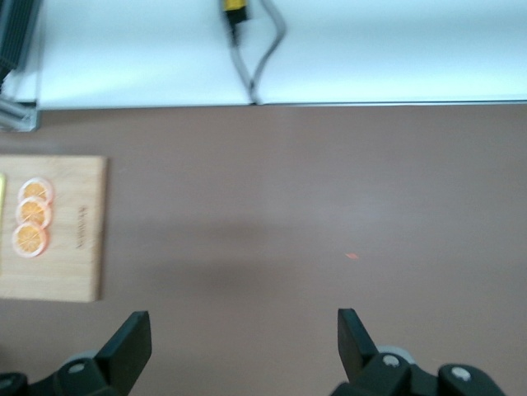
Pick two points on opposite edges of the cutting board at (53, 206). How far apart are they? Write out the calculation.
Actual size ≈ 23.9 cm
Edges: (53, 156), (53, 299)
Size in the image = 299 − 156 = 143 px
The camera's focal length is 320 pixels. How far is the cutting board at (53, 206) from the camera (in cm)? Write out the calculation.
Depth = focal length × actual size ÷ size in the image = 320 × 23.9 ÷ 143 = 53.5 cm
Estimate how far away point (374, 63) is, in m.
0.516
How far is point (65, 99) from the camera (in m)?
0.563
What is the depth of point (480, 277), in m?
0.472
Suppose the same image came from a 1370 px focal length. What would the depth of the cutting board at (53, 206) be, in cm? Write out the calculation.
Depth = focal length × actual size ÷ size in the image = 1370 × 23.9 ÷ 143 = 229.0 cm
